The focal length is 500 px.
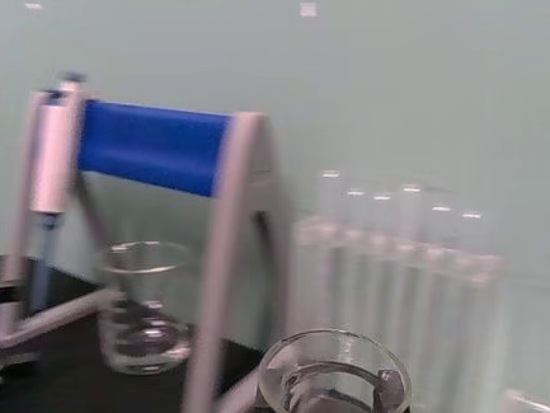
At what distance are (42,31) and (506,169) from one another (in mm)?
591

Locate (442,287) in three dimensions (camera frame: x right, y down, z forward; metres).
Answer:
(0.140, 0.068, 0.408)

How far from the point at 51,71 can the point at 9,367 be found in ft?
1.472

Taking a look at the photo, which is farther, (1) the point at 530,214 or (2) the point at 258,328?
(2) the point at 258,328

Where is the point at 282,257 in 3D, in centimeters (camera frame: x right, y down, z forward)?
(0.7, 4.7, 46.0)

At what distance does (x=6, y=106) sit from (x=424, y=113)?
623mm

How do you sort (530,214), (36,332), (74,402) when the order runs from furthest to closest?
(36,332)
(74,402)
(530,214)

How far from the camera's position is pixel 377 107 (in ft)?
1.373

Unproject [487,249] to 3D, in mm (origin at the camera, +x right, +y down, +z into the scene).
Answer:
(169, 34, 388)

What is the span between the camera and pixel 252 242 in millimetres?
524

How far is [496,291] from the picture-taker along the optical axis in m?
0.390

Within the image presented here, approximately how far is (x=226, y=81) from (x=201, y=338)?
0.833 feet

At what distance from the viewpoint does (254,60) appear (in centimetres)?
48.4

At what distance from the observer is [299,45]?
452 millimetres

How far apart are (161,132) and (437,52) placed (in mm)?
237

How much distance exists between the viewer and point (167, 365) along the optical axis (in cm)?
51.3

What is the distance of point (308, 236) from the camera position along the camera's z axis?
40.8cm

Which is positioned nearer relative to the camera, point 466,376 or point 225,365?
point 466,376

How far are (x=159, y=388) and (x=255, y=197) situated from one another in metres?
0.222

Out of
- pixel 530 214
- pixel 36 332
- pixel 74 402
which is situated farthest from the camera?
pixel 36 332

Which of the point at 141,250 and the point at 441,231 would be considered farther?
the point at 141,250

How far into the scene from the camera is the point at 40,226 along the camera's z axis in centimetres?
55.8

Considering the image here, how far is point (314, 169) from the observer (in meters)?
0.468
